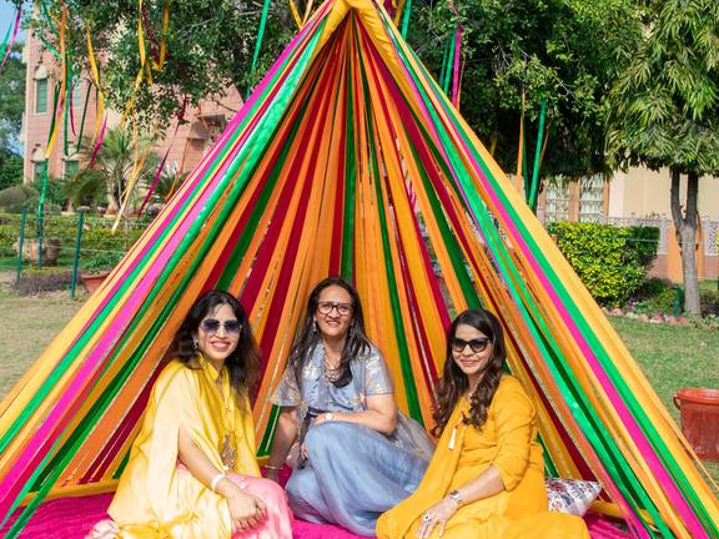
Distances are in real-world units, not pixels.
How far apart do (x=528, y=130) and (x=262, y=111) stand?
8.55 meters

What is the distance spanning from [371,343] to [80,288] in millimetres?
9569

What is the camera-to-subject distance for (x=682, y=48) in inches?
444

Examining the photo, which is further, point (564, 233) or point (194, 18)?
point (564, 233)

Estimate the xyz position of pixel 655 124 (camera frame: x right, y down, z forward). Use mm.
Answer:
(3194, -1567, 11418)

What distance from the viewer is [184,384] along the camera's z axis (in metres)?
4.10

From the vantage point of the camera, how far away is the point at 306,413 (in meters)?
4.67

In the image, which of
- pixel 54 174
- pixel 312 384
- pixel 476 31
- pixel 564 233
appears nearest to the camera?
pixel 312 384

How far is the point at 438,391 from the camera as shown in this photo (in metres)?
4.31

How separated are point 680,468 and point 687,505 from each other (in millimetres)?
133

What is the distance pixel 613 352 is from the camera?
3872mm

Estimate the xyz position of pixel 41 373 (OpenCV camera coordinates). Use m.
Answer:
(-1.16, 0.38, 3.92)

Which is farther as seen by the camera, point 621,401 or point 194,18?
point 194,18

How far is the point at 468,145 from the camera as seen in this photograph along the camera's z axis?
160 inches

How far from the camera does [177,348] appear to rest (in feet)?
13.8

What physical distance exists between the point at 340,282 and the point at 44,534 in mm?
1540

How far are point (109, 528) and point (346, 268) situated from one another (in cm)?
193

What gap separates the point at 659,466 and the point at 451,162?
4.43 feet

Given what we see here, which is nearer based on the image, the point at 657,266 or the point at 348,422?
the point at 348,422

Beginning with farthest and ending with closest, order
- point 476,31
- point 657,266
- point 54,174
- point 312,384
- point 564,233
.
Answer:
point 54,174 → point 657,266 → point 564,233 → point 476,31 → point 312,384

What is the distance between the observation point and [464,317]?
13.5 feet

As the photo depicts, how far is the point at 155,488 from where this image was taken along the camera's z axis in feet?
12.9

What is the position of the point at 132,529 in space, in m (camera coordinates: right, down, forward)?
(-0.82, 0.94, 3.90)
